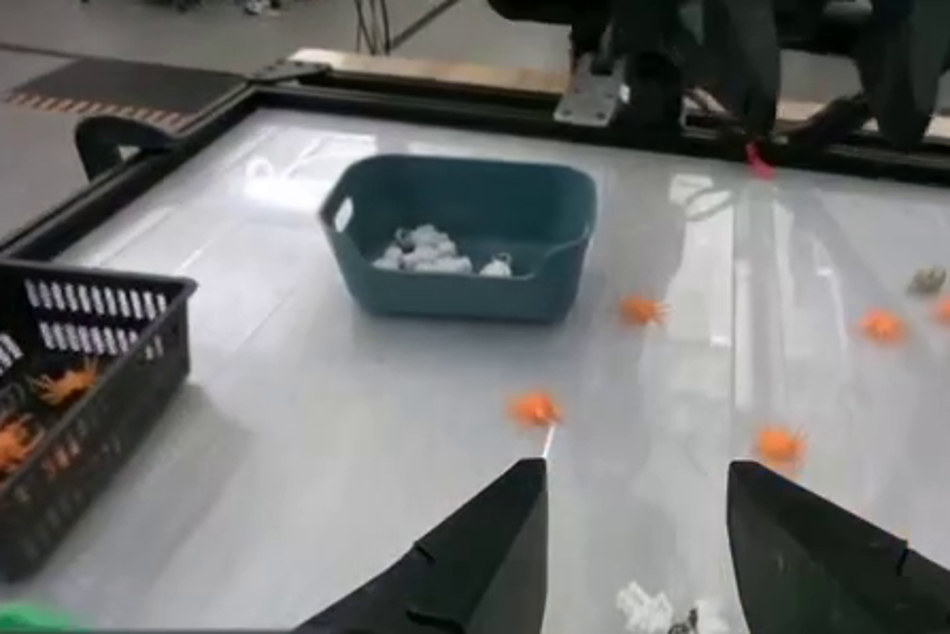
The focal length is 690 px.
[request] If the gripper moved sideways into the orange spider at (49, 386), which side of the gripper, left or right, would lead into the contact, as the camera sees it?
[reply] Left.
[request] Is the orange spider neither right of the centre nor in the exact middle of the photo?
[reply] Yes.
